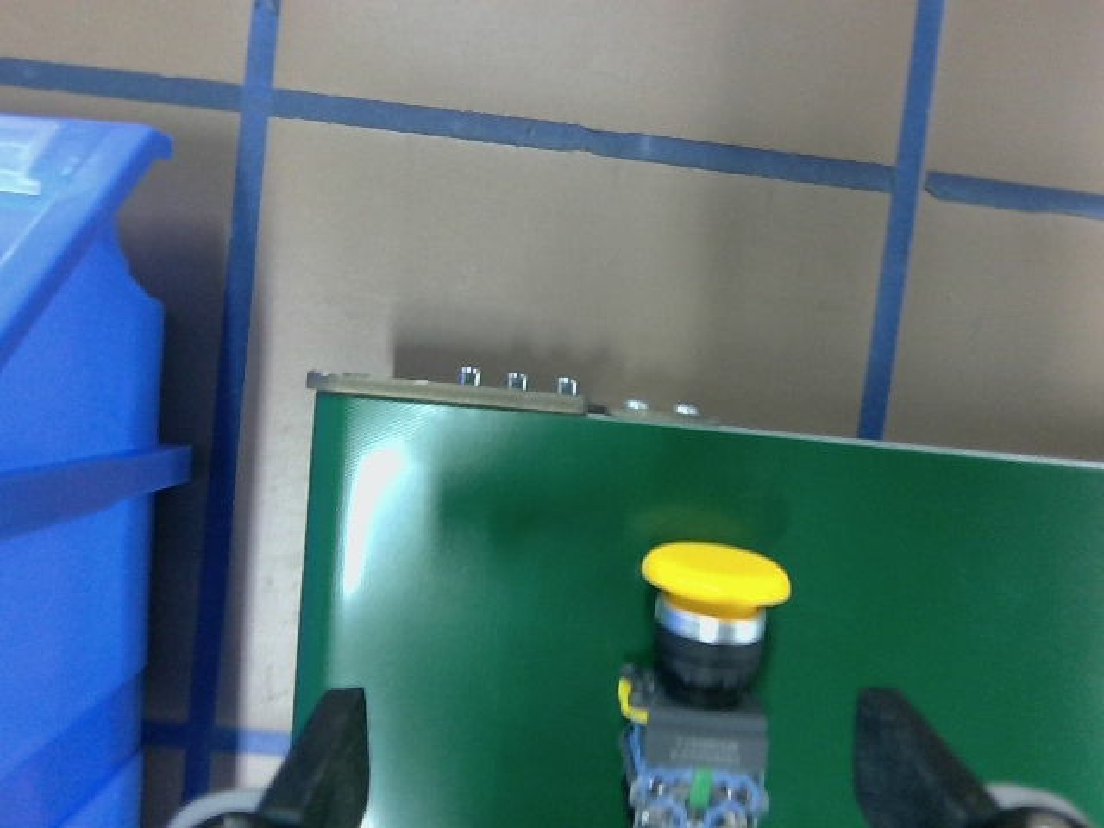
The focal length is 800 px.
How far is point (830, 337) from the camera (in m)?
0.30
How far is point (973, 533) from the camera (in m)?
0.24
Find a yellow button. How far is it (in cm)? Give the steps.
Location: (708, 578)
Edges: (641, 567), (789, 592)
Apparent size = √((789 − 641)² + (592 − 567)²) = 150 px
Physical size ≈ 4.3 cm
Depth = focal length × physical size ÷ apparent size = 800 × 4.3 ÷ 150 = 22.9 cm
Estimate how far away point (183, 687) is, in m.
0.30
